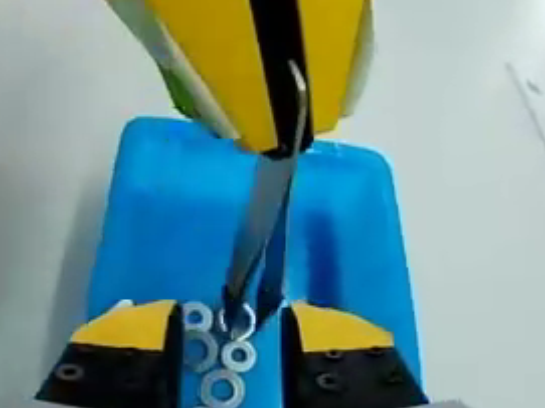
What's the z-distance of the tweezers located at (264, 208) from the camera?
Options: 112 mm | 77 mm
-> 77 mm
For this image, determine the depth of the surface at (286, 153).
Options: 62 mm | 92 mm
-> 62 mm
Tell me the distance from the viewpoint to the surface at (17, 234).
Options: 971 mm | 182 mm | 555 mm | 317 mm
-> 182 mm
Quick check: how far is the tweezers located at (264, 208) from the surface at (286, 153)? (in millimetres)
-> 17 mm
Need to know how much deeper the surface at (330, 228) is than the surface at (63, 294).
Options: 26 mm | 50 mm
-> 50 mm
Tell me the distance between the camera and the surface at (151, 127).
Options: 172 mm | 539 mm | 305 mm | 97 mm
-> 172 mm
